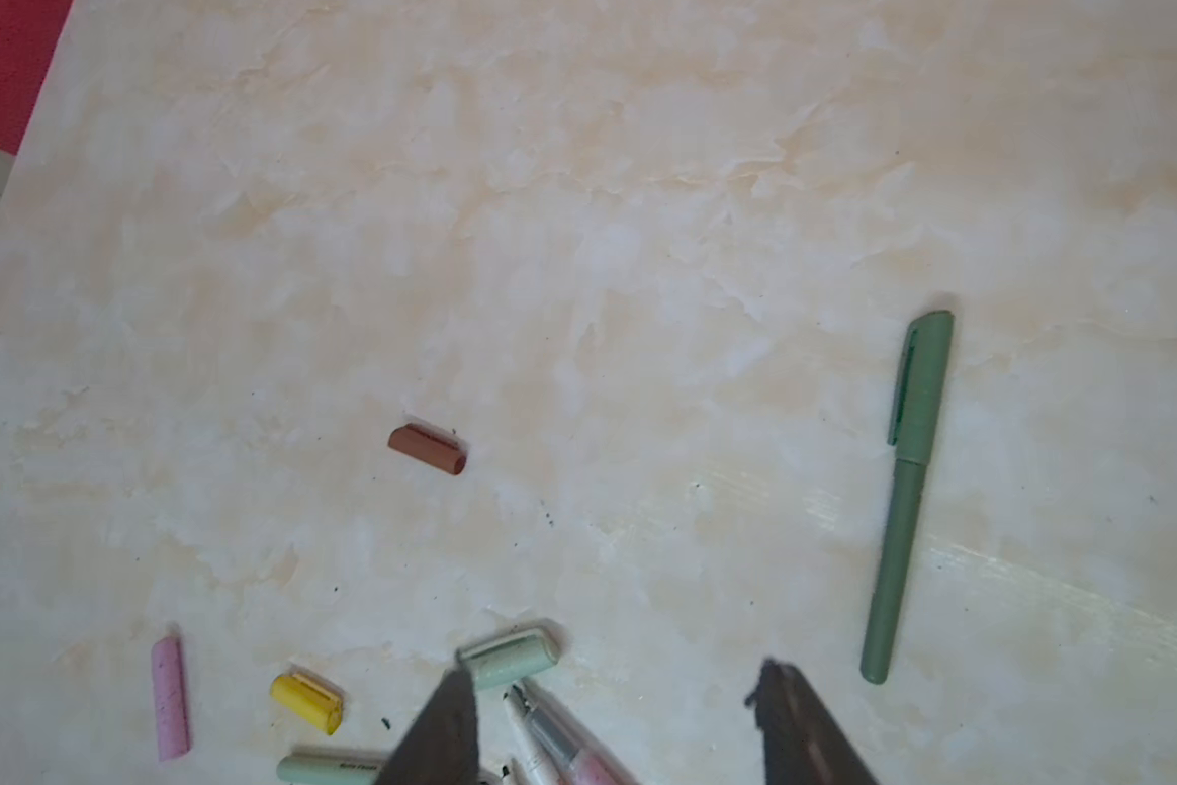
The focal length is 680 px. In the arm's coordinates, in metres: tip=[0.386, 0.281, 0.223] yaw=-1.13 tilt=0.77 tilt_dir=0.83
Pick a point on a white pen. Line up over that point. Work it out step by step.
White pen: at (543, 772)
Spot straight below the gripper: (782, 557)
Gap right in the picture ≈ -0.109 m
Gap up in the picture ≈ -0.087 m
Picture right, in the arm's axes = (cos(yaw), sin(yaw)) = (cos(-1.13), sin(-1.13)) = (0.427, -0.904)
Picture up, in the arm's axes = (-sin(yaw), cos(yaw)) = (0.904, 0.427)
Move = gap right × picture right + gap up × picture up = -0.109 × (0.427, -0.904) + (-0.087) × (0.904, 0.427) = (-0.125, 0.061) m
New position = tip + move = (0.386, 0.281) + (-0.125, 0.061) = (0.261, 0.342) m
Distance to move = √((-0.125)² + 0.061²) = 0.139 m
Lined up before moving (within 0.02 m)? 0.139 ≥ 0.02, so no
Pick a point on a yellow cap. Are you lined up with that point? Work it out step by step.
Yellow cap: at (300, 692)
Spot straight below the gripper: (782, 557)
Gap right in the picture ≈ -0.243 m
Gap up in the picture ≈ -0.066 m
Picture right, in the arm's axes = (cos(yaw), sin(yaw)) = (cos(-1.13), sin(-1.13)) = (0.427, -0.904)
Picture up, in the arm's axes = (-sin(yaw), cos(yaw)) = (0.904, 0.427)
Move = gap right × picture right + gap up × picture up = -0.243 × (0.427, -0.904) + (-0.066) × (0.904, 0.427) = (-0.163, 0.191) m
New position = tip + move = (0.386, 0.281) + (-0.163, 0.191) = (0.223, 0.472) m
Distance to move = √((-0.163)² + 0.191²) = 0.251 m
Lined up (within 0.02 m)? 0.251 ≥ 0.02, so no
